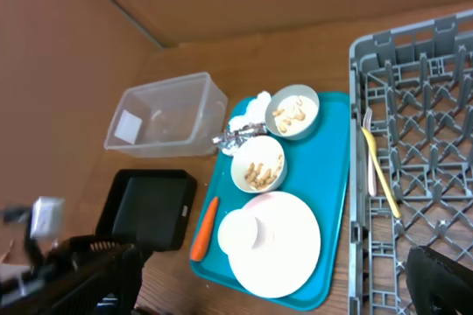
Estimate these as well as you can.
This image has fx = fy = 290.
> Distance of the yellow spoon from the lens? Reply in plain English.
The camera is 18.3 inches from the yellow spoon.
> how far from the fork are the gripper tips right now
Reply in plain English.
15.8 inches, roughly.
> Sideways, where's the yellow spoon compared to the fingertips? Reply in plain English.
6.1 inches right.
